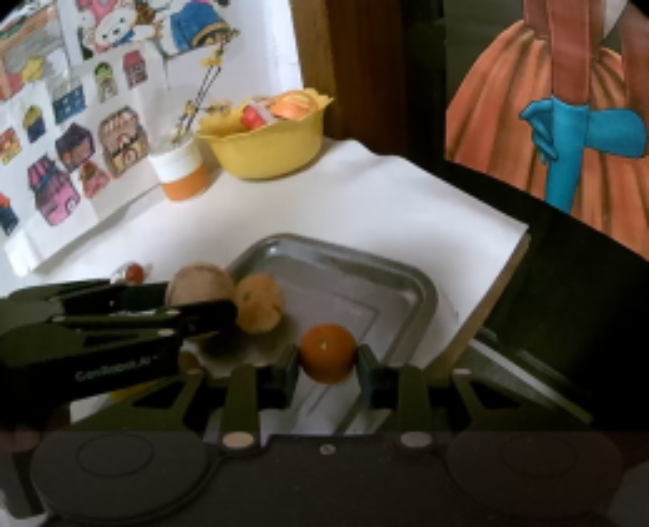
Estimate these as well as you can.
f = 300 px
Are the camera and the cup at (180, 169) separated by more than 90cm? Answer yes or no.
no
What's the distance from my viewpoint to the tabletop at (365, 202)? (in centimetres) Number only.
37
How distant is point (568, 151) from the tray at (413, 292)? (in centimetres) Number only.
45
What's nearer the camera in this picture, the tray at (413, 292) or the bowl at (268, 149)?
tray
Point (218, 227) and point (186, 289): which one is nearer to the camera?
point (186, 289)
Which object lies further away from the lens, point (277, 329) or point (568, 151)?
point (568, 151)
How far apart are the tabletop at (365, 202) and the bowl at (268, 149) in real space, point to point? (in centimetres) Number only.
15
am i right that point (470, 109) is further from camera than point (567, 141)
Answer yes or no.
yes
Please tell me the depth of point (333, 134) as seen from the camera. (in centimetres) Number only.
50
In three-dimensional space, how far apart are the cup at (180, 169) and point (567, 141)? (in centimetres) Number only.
65
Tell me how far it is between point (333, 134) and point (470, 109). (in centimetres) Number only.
28
